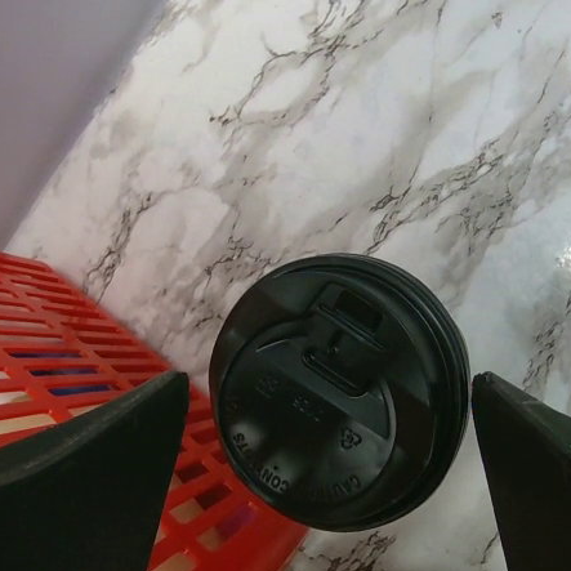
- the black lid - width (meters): 0.074
